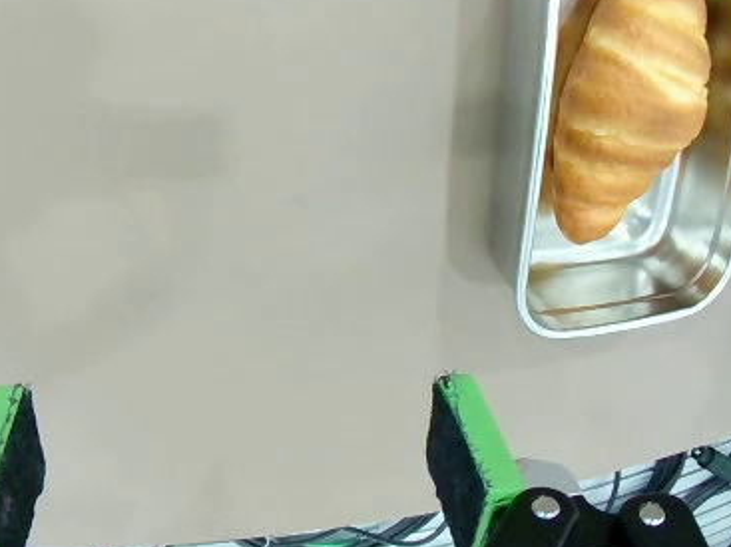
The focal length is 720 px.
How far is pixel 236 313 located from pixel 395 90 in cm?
12.6

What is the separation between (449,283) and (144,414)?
166mm

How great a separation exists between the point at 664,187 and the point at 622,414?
0.15 metres

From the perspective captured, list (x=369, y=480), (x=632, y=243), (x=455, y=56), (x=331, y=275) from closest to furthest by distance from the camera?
1. (x=455, y=56)
2. (x=331, y=275)
3. (x=632, y=243)
4. (x=369, y=480)

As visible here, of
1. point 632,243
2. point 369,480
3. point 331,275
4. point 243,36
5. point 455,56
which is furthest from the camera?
point 369,480

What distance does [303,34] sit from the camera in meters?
0.28

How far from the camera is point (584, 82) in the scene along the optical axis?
298mm

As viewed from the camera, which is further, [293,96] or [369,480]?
[369,480]

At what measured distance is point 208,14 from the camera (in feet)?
0.88

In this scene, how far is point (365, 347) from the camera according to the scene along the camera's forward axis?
36.3 cm

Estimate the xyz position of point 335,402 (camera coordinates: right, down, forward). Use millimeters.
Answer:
(-15, 68, 375)

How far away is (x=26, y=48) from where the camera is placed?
0.835ft

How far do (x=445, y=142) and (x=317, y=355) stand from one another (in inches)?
4.79

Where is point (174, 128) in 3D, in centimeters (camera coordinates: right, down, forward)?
(-7.9, -6.0, 28.7)

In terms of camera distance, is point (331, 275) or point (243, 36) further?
point (331, 275)

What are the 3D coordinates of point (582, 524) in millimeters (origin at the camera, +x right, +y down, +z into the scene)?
(34, 39, 105)

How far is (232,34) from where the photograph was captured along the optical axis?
27.5 centimetres

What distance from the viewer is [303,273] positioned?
1.096ft

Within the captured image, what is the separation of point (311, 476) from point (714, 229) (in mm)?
255

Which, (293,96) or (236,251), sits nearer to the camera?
(293,96)

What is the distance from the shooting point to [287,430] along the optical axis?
0.38 meters

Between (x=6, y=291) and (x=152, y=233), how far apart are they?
0.07 metres

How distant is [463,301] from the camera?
36.6 cm
